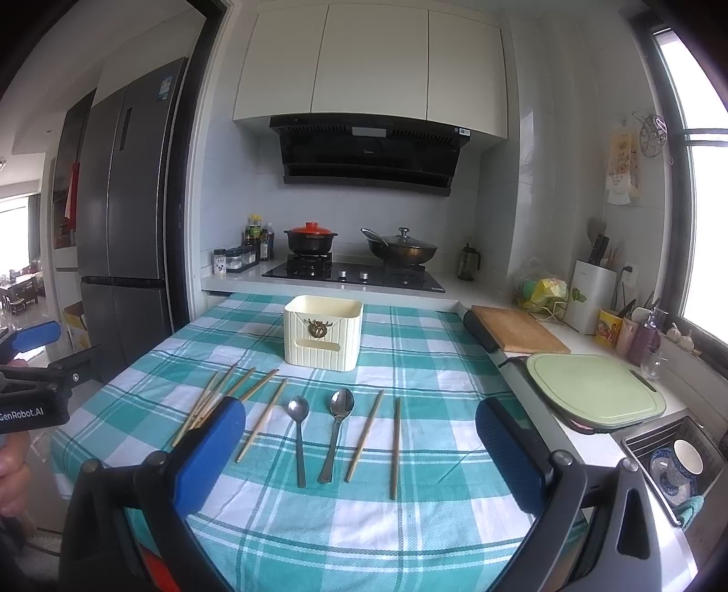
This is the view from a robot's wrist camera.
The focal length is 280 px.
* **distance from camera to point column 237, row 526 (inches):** 9
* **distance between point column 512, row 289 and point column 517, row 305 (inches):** 3
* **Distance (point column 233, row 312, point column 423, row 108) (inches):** 44
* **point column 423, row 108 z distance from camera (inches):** 37
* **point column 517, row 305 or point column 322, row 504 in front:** point column 322, row 504
